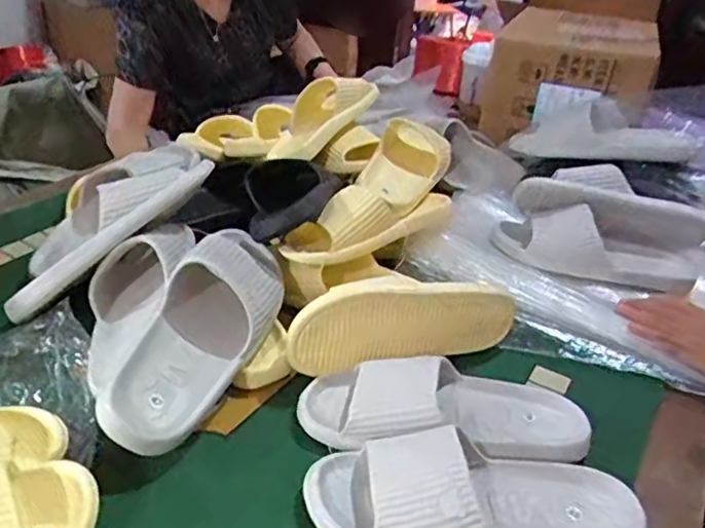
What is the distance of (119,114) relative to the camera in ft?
3.990

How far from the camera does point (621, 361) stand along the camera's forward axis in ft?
2.177

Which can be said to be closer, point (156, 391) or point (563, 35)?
point (156, 391)

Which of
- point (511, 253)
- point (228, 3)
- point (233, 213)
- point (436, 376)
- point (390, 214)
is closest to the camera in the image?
point (436, 376)

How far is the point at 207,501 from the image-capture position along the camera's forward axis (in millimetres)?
491

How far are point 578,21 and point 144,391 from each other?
919 millimetres

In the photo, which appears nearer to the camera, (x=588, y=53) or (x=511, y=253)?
(x=511, y=253)

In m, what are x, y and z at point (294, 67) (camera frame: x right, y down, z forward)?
(-0.151, -0.512, 1.573)

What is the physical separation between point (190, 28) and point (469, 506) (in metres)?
1.210

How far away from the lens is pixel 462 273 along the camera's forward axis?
73.7 centimetres

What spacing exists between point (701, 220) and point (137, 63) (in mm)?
1111

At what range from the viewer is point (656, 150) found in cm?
88.8

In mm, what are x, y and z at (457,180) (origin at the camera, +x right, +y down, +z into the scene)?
(181, -144, 1038)

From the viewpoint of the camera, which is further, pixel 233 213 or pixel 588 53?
pixel 588 53

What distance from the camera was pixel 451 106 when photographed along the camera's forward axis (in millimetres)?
1442

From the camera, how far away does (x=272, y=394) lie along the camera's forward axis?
1.971 ft

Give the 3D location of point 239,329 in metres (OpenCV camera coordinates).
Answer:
(-0.109, 0.063, 0.587)

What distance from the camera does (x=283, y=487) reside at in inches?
20.03

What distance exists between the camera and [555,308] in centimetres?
70.8

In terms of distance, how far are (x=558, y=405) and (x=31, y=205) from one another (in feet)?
3.082

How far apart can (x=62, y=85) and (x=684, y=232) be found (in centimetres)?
127.4

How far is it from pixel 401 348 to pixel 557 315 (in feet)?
0.638

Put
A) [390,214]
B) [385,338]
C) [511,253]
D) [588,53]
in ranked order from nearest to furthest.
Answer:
[385,338], [390,214], [511,253], [588,53]
